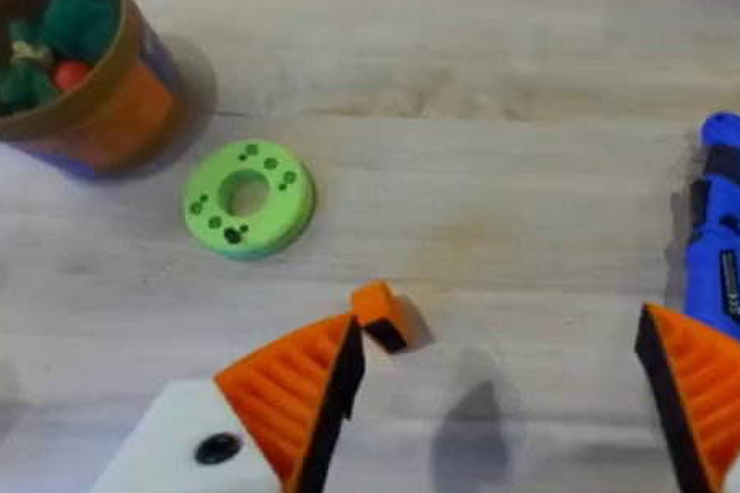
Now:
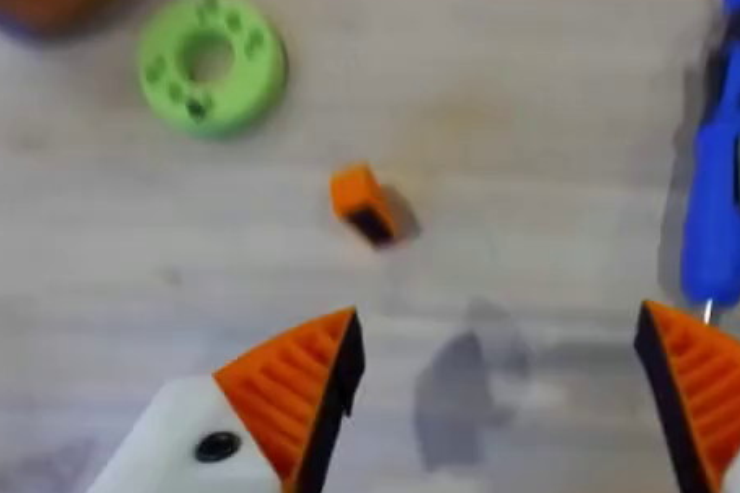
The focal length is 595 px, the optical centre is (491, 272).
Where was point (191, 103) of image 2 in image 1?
[228, 231]
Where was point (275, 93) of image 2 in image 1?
[303, 221]
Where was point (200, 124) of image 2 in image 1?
[235, 249]
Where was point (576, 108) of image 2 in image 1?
[574, 229]
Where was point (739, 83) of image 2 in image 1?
[720, 205]
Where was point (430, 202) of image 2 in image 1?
[442, 316]
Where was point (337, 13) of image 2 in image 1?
[360, 152]
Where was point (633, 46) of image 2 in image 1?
[623, 174]
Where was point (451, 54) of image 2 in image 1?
[461, 185]
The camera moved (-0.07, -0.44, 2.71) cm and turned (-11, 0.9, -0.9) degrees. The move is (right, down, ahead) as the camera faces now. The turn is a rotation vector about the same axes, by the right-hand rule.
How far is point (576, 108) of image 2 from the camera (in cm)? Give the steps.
In image 1: (574, 229)
Lens distortion: small
Corrected for the turn = (574, 229) rotated by (11, -0.9, 0.9) degrees = (569, 113)
Disparity in x = 569 - 576 = -7 px, too small to triangulate
Estimated depth ≈ 39.1 cm
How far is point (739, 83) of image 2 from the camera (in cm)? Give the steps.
In image 1: (720, 205)
Lens distortion: small
Corrected for the turn = (720, 205) rotated by (11, -0.9, 0.9) degrees = (720, 90)
Disparity in x = 720 - 739 = -19 px
Pixels from centre = 720 - 491 = 229 px
Depth = (focal length * move right - pixels from centre * move ahead) / disparity = (595 * (-0.07) - 229 * 2.71) / (-19) = (-41.65 - 620.59) / (-19) = -662.24 / (-19) = 34.9 cm
